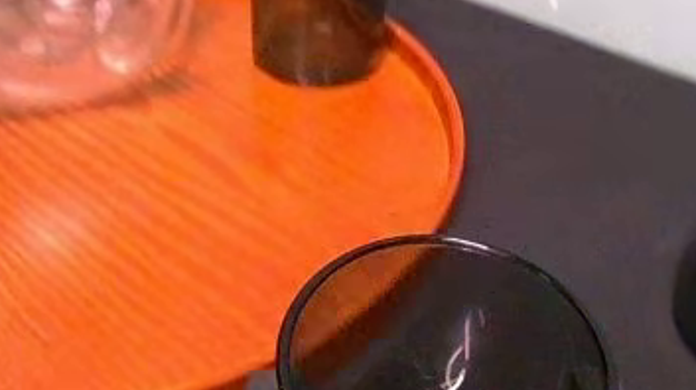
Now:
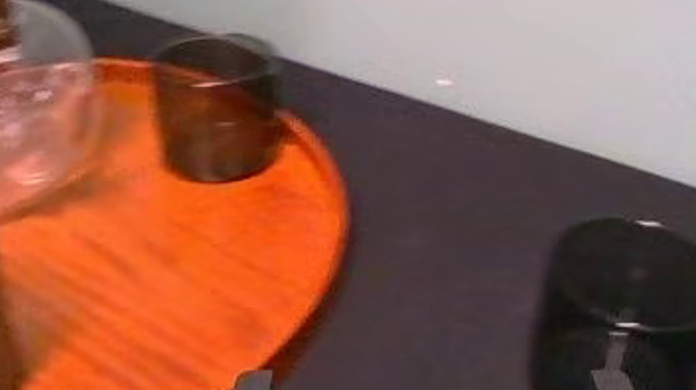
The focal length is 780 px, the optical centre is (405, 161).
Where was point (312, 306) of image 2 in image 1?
[434, 222]
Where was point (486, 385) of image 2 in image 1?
[627, 324]
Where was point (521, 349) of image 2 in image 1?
[664, 289]
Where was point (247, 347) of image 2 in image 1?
hidden
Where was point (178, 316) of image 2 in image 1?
[280, 223]
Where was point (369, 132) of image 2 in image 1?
[475, 48]
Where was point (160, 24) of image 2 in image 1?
out of view
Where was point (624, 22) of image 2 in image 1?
out of view
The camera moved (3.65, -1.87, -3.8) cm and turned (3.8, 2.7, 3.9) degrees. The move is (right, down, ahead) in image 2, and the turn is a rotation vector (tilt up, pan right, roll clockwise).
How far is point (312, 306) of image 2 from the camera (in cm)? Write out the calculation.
Match in image 1: (434, 222)
Lens distortion: small
Without the rotation = (434, 222) rotated by (-3.8, -2.7, -3.9) degrees = (403, 273)
Disparity in x = 403 - 312 = 91 px
Pixels from centre = 403 - 405 = -2 px
Depth = (focal length * move right - pixels from centre * move ahead) / disparity = (780 * 3.65 - (-2) * (-3.8)) / 91 = (2847 - 7.6) / 91 = 2839.4 / 91 = 31.2 cm
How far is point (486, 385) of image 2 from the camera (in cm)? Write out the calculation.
Match in image 1: (627, 324)
Lens distortion: small
Without the rotation = (627, 324) rotated by (-3.8, -2.7, -3.9) degrees = (603, 362)
Disparity in x = 603 - 486 = 117 px
Pixels from centre = 603 - 405 = 198 px
Depth = (focal length * move right - pixels from centre * move ahead) / disparity = (780 * 3.65 - 198 * (-3.8)) / 117 = (2847 - (-752.4)) / 117 = 3599.4 / 117 = 30.8 cm
